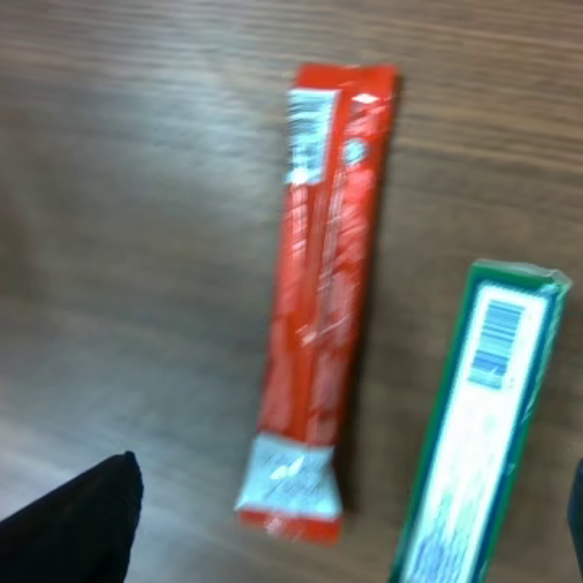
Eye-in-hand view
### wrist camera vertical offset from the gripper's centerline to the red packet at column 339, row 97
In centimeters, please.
up by 5.7

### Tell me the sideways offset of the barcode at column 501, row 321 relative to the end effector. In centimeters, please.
right by 3.7

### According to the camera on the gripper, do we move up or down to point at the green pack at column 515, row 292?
up

